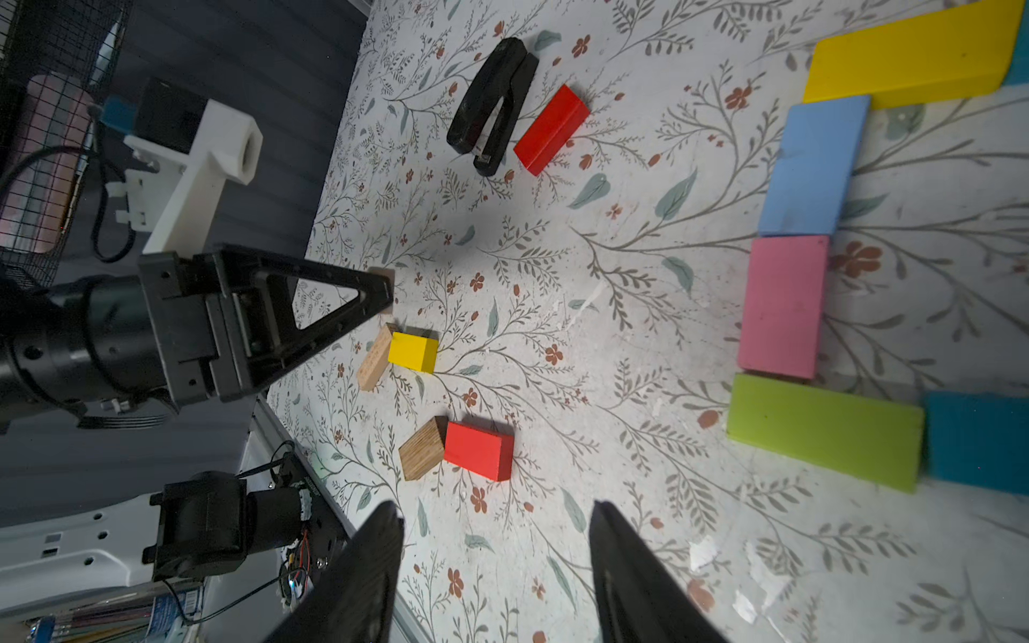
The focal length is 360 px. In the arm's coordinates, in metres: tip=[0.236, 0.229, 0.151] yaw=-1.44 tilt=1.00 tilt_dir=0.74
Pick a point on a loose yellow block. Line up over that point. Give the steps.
Loose yellow block: at (413, 351)
Going straight down, the gripper lands at: (671, 478)
Error right in the image ≈ -0.220 m
Error up in the image ≈ 0.091 m
Image right, in the arm's axes = (cos(yaw), sin(yaw)) = (cos(-1.44), sin(-1.44)) = (0.130, -0.991)
Image up, in the arm's axes = (-sin(yaw), cos(yaw)) = (0.991, 0.130)
Move = error right * image right + error up * image up = -0.220 * (0.130, -0.991) + 0.091 * (0.991, 0.130) = (0.062, 0.230) m
Goal = tip + move = (0.236, 0.229) + (0.062, 0.230) = (0.298, 0.459) m
Length of the move = sqrt(0.062^2 + 0.230^2) = 0.238 m
Lined up before the move (within 0.02 m)? 0.238 >= 0.02, so no
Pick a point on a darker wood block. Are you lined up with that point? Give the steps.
Darker wood block: at (421, 448)
Going straight down, the gripper lands at: (671, 478)
Error right in the image ≈ -0.201 m
Error up in the image ≈ 0.009 m
Image right, in the arm's axes = (cos(yaw), sin(yaw)) = (cos(-1.44), sin(-1.44)) = (0.130, -0.991)
Image up, in the arm's axes = (-sin(yaw), cos(yaw)) = (0.991, 0.130)
Move = error right * image right + error up * image up = -0.201 * (0.130, -0.991) + 0.009 * (0.991, 0.130) = (-0.017, 0.200) m
Goal = tip + move = (0.236, 0.229) + (-0.017, 0.200) = (0.219, 0.429) m
Length of the move = sqrt((-0.017)^2 + 0.200^2) = 0.201 m
Lined up (within 0.02 m)? 0.201 >= 0.02, so no
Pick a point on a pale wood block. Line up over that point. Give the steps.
Pale wood block: at (374, 359)
Going straight down, the gripper lands at: (671, 478)
Error right in the image ≈ -0.291 m
Error up in the image ≈ 0.092 m
Image right, in the arm's axes = (cos(yaw), sin(yaw)) = (cos(-1.44), sin(-1.44)) = (0.130, -0.991)
Image up, in the arm's axes = (-sin(yaw), cos(yaw)) = (0.991, 0.130)
Move = error right * image right + error up * image up = -0.291 * (0.130, -0.991) + 0.092 * (0.991, 0.130) = (0.053, 0.300) m
Goal = tip + move = (0.236, 0.229) + (0.053, 0.300) = (0.289, 0.529) m
Length of the move = sqrt(0.053^2 + 0.300^2) = 0.305 m
Lined up before the move (within 0.02 m)? 0.305 >= 0.02, so no
